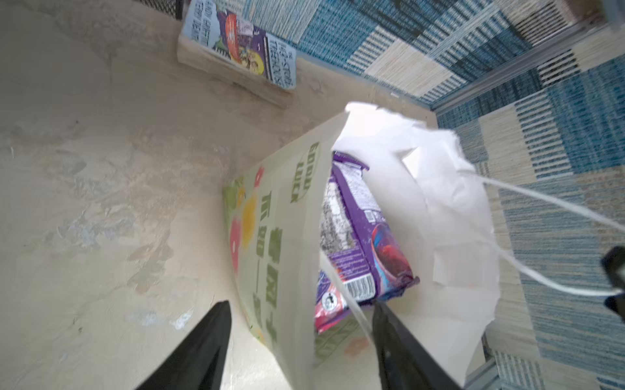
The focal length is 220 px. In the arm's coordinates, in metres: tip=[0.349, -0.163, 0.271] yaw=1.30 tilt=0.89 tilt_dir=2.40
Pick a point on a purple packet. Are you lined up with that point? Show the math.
Purple packet: at (358, 223)
Spot straight below the gripper: (208, 279)
Offset right in the picture ≈ 0.095 m
Offset up in the picture ≈ 0.052 m
Picture right, in the arm's axes = (cos(yaw), sin(yaw)) = (cos(1.30), sin(1.30)) = (0.267, 0.964)
Picture up, in the arm's axes = (-sin(yaw), cos(yaw)) = (-0.964, 0.267)
Move = offset right × picture right + offset up × picture up = 0.095 × (0.267, 0.964) + 0.052 × (-0.964, 0.267) = (-0.025, 0.105) m
Target = tip + move = (0.349, -0.163) + (-0.025, 0.105) = (0.324, -0.058) m
Length of the move = √((-0.025)² + 0.105²) = 0.108 m
Lined up (within 0.02 m)? 0.108 ≥ 0.02, so no
